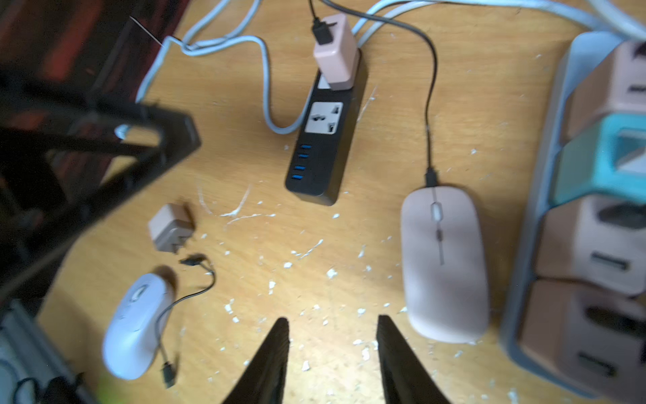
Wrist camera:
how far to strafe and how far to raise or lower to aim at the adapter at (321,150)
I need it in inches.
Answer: 0.3 to the left, 1.1 up
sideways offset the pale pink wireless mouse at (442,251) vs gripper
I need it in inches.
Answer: 3.5 to the right
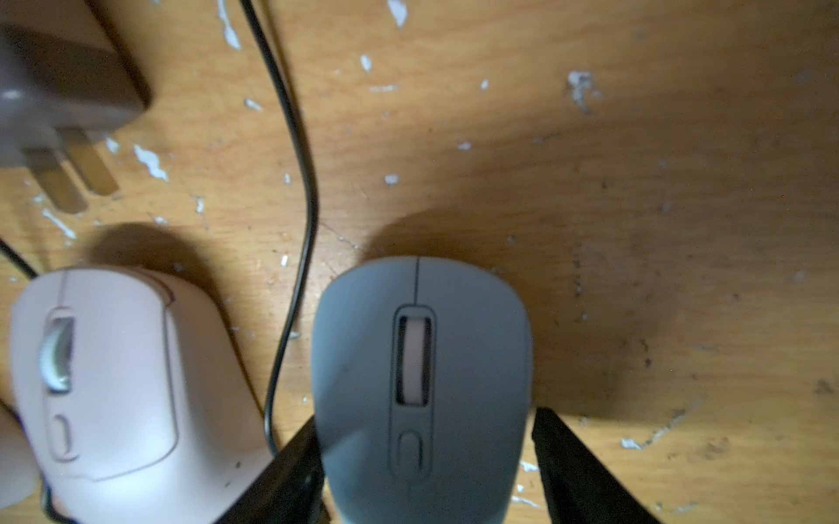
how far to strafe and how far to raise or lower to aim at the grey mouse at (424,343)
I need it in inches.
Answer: 0.0 to the left, 1.6 up
